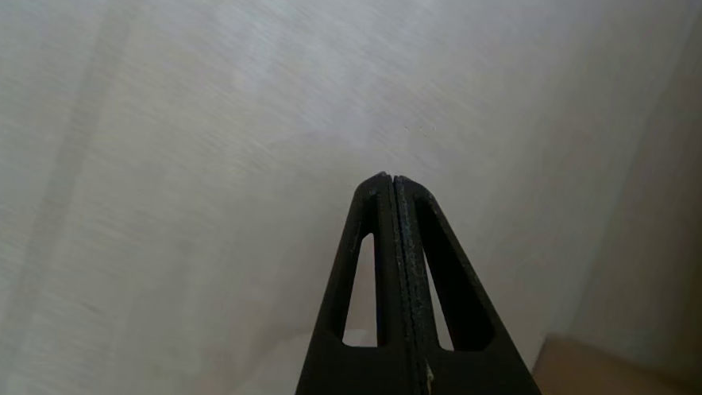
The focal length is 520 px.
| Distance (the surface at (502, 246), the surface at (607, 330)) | 47 millimetres |
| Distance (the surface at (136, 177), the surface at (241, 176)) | 32 millimetres |
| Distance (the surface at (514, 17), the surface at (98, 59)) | 127 millimetres |
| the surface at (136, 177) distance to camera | 160 millimetres |
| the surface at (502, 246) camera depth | 171 millimetres |
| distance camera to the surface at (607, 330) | 175 millimetres |
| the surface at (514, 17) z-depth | 161 millimetres |
